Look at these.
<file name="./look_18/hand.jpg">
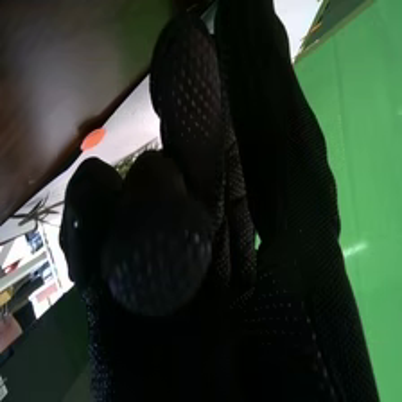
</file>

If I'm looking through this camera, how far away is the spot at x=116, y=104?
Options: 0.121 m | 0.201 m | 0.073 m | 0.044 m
0.121 m
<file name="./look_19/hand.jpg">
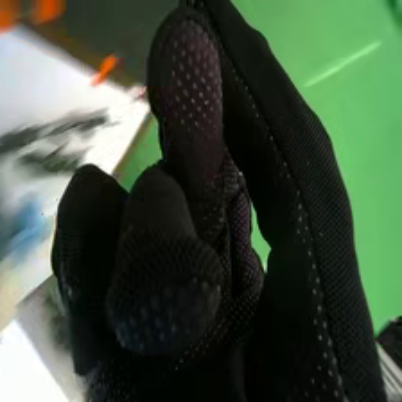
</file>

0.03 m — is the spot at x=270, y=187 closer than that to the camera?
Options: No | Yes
No
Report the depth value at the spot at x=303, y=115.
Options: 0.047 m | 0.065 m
0.065 m
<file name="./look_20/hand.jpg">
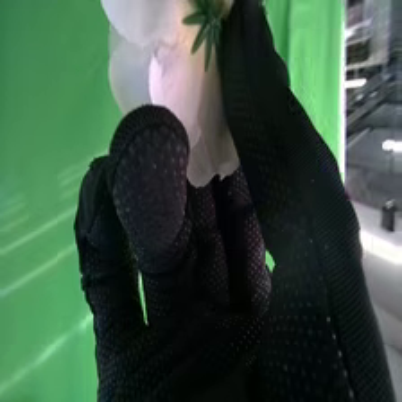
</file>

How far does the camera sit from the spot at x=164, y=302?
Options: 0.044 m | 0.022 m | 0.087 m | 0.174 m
0.087 m
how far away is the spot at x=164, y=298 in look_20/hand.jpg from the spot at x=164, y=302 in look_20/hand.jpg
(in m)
0.001 m
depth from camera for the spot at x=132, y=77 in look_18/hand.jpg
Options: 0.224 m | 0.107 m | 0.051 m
0.107 m
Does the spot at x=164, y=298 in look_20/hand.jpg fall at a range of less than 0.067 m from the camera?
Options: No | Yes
No
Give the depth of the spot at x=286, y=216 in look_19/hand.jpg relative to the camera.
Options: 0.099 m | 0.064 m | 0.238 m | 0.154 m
0.064 m
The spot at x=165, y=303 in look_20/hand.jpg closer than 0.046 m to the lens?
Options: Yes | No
No
